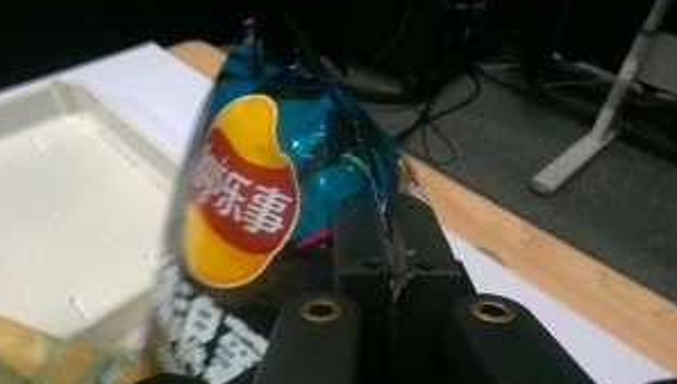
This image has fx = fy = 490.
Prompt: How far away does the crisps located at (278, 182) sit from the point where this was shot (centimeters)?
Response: 12.4 cm.

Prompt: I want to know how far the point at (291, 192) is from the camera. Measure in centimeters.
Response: 12.0 cm.

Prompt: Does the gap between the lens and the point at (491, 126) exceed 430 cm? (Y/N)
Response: N.

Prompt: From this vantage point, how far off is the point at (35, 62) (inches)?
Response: 49.6 in.

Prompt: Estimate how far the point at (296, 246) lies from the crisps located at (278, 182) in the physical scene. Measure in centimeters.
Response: 2.0 cm.

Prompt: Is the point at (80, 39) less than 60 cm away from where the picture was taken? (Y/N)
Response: N.

